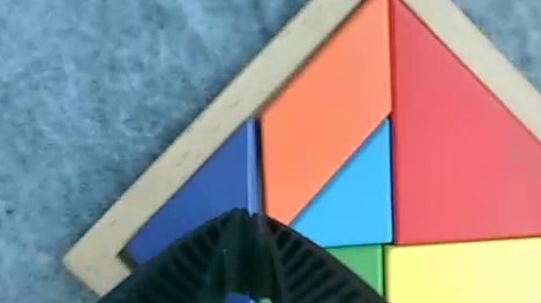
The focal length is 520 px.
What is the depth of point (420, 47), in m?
0.140
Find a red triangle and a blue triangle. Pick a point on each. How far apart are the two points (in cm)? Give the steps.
Red triangle: pixel (474, 175), depth ≈ 14.3 cm
Blue triangle: pixel (350, 213), depth ≈ 13.8 cm
Gap across the image ≈ 3.6 cm
Depth gap = 14.3 − 13.8 = 0.5 cm
Total distance = √(gap across the image² + depth gap²) = √(3.6² + 0.5²) = 3.6 cm
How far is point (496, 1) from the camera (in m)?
0.151
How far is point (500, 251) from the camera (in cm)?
14.5
